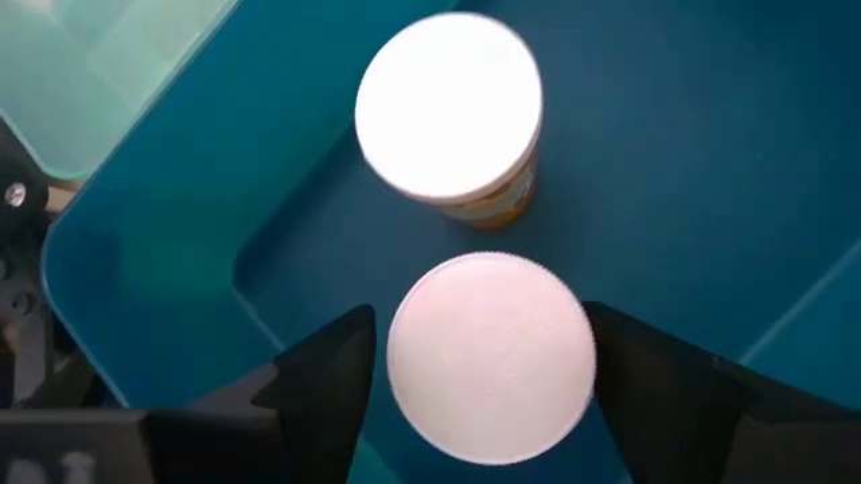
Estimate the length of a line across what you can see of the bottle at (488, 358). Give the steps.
Real size ≈ 4.6 cm
Endpoints: (386, 358), (593, 358)
Apparent size = 593 − 386 = 207 px
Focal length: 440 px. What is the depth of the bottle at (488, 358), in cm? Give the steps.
Depth = focal length × real size / apparent size = 440 × 4.6 / 207 = 9.8 cm
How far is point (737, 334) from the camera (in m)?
0.147
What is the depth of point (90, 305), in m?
0.133
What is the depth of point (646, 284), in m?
0.155
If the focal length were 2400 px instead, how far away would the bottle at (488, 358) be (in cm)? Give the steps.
Depth = focal length × real size / apparent size = 2400 × 4.6 / 207 = 53.3 cm
